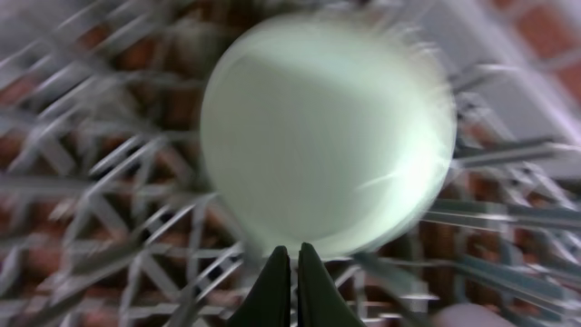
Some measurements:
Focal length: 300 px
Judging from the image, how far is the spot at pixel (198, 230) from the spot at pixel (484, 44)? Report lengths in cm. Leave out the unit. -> 22.4
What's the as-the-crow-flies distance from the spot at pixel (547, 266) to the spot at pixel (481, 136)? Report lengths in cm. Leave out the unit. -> 10.7
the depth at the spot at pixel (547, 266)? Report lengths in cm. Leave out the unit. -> 21.6
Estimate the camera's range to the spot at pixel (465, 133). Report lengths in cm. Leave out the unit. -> 22.3
